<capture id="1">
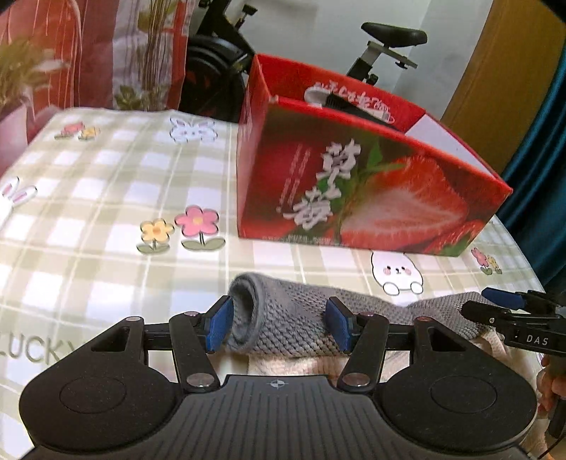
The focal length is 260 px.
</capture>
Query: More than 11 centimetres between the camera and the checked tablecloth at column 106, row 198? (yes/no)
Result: Yes
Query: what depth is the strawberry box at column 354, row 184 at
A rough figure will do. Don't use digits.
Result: Twenty centimetres
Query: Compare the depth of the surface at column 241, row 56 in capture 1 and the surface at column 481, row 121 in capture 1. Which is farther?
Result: The surface at column 241, row 56 in capture 1
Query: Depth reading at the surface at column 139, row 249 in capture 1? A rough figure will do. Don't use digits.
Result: Twenty centimetres
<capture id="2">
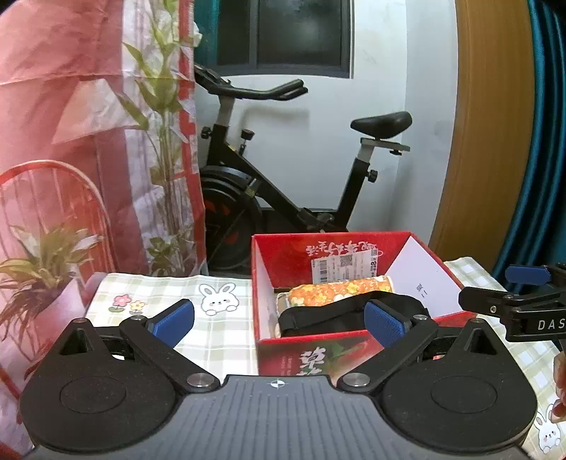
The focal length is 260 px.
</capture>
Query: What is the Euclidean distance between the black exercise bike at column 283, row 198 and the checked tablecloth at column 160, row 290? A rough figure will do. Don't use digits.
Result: Seventy-two centimetres
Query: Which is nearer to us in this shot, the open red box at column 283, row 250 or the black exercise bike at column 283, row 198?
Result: The open red box
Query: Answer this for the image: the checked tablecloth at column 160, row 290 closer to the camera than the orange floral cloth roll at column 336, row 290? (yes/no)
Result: No
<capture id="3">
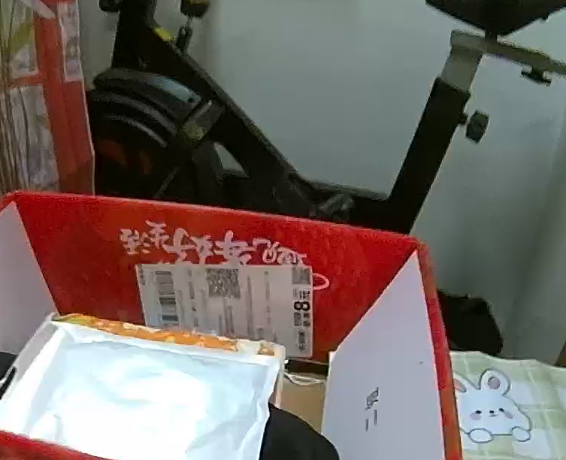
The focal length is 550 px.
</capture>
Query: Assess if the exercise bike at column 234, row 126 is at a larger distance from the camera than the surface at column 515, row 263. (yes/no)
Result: No
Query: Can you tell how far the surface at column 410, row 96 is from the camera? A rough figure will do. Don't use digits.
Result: One hundred nineteen centimetres
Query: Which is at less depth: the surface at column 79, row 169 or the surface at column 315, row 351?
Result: The surface at column 315, row 351
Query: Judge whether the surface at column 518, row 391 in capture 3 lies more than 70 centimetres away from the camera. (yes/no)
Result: No
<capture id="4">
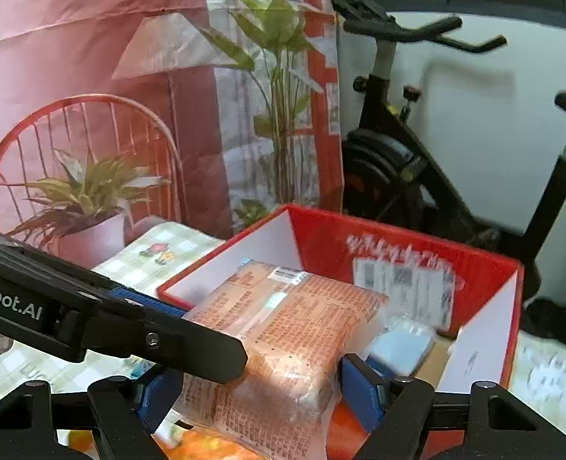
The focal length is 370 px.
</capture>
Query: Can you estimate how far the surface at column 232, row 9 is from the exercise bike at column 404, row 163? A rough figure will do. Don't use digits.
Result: Sixty-four centimetres
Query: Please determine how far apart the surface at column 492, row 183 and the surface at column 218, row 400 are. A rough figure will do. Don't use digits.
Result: One hundred twenty-six centimetres
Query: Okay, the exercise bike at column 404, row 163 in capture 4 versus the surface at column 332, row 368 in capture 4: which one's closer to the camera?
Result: The surface at column 332, row 368 in capture 4
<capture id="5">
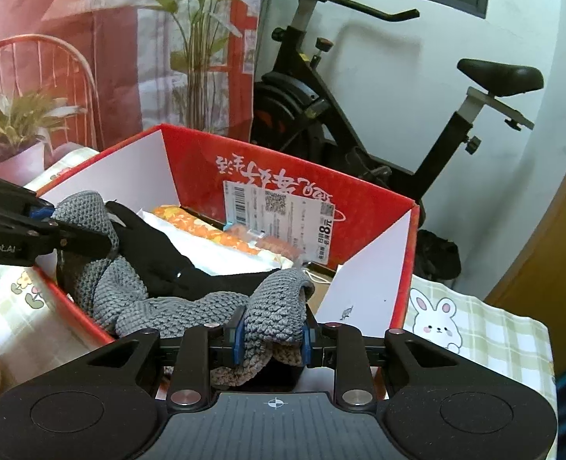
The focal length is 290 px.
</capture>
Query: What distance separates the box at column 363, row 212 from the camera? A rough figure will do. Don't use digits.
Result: Twenty-seven centimetres
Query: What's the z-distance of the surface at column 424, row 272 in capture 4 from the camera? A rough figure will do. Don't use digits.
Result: Forty-one centimetres
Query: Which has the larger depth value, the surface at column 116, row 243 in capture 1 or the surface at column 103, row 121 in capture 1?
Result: The surface at column 103, row 121 in capture 1
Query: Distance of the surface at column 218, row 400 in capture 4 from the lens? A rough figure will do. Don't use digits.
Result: Fourteen centimetres
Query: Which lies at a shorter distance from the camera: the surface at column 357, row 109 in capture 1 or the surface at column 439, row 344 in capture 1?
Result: The surface at column 439, row 344 in capture 1
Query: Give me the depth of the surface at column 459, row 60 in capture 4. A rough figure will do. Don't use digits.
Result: One hundred seven centimetres
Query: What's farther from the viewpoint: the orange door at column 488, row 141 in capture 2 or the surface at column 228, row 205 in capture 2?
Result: The surface at column 228, row 205 in capture 2
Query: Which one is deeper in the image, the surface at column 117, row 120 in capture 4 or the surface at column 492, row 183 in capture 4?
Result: The surface at column 492, row 183 in capture 4
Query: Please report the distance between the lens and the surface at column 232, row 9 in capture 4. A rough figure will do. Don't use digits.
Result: Seventy-three centimetres
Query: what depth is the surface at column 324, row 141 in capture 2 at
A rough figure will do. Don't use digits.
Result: One hundred twenty-four centimetres
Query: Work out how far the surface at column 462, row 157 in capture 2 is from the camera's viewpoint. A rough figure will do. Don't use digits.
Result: Sixty-one centimetres
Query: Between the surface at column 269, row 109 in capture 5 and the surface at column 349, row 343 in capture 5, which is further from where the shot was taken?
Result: The surface at column 269, row 109 in capture 5
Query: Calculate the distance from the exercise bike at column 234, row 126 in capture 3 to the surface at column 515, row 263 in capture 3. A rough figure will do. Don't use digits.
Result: Seventy-two centimetres
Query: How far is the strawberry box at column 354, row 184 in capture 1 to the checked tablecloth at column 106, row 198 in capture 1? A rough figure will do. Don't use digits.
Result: Twenty-four centimetres
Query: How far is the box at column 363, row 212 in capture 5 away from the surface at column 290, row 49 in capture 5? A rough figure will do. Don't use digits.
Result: Eighty-two centimetres
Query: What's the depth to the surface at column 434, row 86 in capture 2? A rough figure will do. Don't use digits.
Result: Seventy-nine centimetres
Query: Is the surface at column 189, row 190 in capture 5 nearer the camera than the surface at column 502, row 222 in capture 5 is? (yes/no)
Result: Yes
